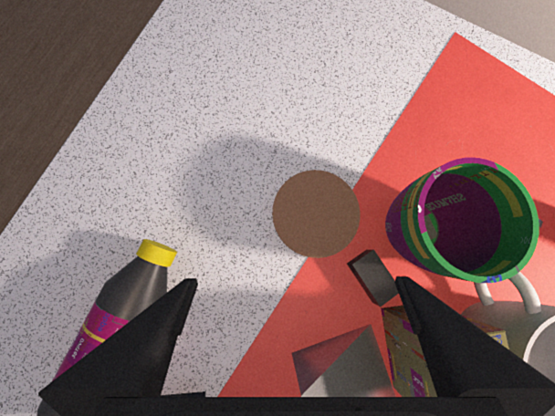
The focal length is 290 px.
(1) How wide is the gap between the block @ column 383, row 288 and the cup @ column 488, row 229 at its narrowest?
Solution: 1.6 centimeters
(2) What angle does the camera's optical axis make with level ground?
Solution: 82 deg
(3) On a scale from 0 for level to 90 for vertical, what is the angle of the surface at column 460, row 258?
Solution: 80 deg
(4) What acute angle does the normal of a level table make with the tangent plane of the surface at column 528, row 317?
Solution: 1 deg
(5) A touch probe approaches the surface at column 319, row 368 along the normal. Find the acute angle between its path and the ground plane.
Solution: 0 deg
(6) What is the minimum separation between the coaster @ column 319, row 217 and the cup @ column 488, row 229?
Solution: 2.4 centimeters
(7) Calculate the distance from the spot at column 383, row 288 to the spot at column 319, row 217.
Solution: 8.7 centimeters
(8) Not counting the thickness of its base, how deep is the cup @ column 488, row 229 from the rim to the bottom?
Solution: 9.1 centimeters
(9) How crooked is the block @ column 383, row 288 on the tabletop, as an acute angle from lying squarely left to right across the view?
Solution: 57 deg
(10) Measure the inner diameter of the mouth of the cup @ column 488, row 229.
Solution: 7.9 centimeters
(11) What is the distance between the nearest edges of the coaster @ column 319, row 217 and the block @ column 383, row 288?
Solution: 1.3 centimeters
